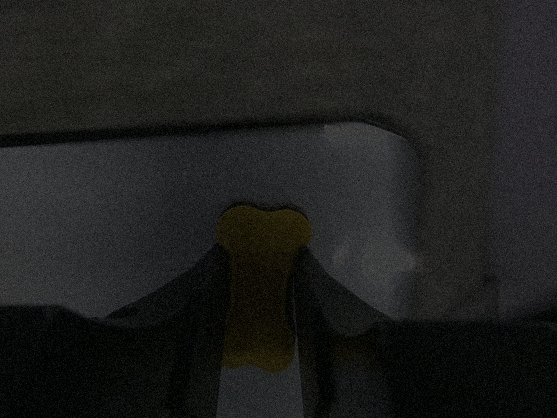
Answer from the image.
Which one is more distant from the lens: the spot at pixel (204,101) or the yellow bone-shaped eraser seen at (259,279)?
spot at pixel (204,101)
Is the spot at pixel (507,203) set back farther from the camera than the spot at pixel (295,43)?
Yes
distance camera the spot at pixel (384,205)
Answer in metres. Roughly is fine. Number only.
0.38
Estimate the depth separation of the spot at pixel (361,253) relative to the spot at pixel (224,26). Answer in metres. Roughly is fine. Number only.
0.13
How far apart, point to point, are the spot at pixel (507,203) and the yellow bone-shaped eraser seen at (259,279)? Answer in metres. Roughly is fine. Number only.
0.57
